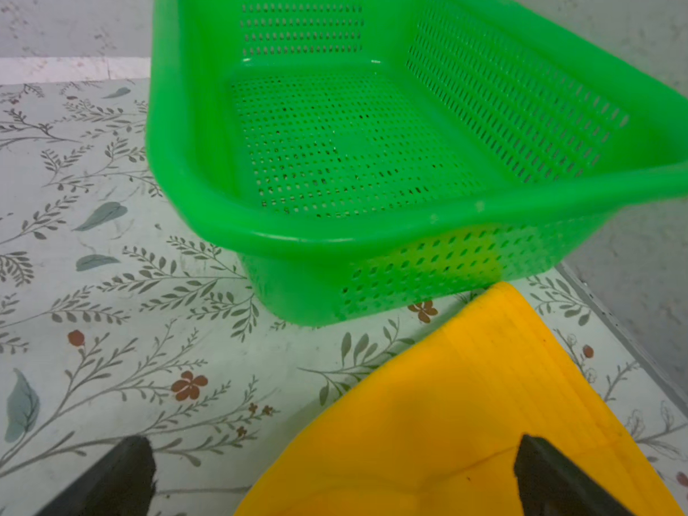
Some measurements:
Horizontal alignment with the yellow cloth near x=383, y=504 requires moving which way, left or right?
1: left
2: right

2

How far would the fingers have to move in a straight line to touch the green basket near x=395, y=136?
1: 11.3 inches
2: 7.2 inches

1

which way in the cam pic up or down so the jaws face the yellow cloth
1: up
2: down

2

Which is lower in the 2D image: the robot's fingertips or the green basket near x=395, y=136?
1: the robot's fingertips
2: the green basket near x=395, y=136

1

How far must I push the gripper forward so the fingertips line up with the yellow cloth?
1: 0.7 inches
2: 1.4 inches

1

